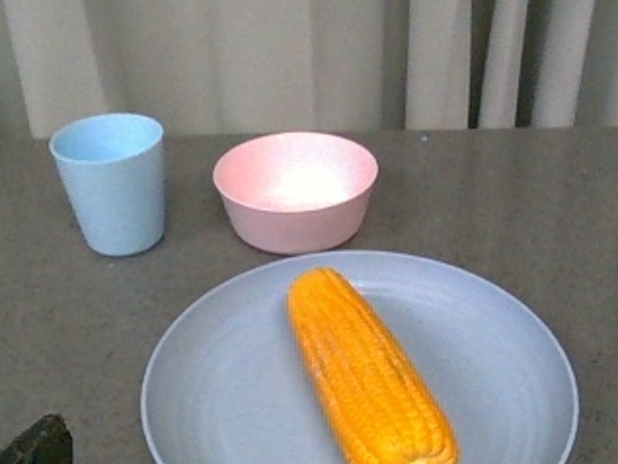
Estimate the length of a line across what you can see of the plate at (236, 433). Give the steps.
Actual span ≈ 21.6 cm
Edges: (141, 409), (578, 409)
Span in the image = 578 − 141 = 437 px
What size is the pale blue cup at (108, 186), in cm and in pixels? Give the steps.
Actual span ≈ 10.2 cm
Edges: (105, 114), (111, 254)
Span in the image = √((111 − 105)² + (254 − 114)²) = 140 px
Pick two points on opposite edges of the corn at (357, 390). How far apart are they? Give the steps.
Actual span ≈ 4.9 cm
Edges: (323, 409), (411, 362)
Span in the image = √((411 − 323)² + (409 − 362)²) = 100 px
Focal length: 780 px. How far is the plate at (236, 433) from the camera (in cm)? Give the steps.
Depth = focal length × actual span ÷ span in the image = 780 × 21.6 ÷ 437 = 38.6 cm
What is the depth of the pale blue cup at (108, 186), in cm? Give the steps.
Depth = focal length × actual span ÷ span in the image = 780 × 10.2 ÷ 140 = 56.8 cm
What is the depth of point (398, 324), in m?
0.47
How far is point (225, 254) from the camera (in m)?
0.55
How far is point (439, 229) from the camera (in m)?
0.57
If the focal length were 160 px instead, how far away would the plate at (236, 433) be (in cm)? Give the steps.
Depth = focal length × actual span ÷ span in the image = 160 × 21.6 ÷ 437 = 7.9 cm
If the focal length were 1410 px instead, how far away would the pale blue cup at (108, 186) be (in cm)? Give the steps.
Depth = focal length × actual span ÷ span in the image = 1410 × 10.2 ÷ 140 = 102.7 cm
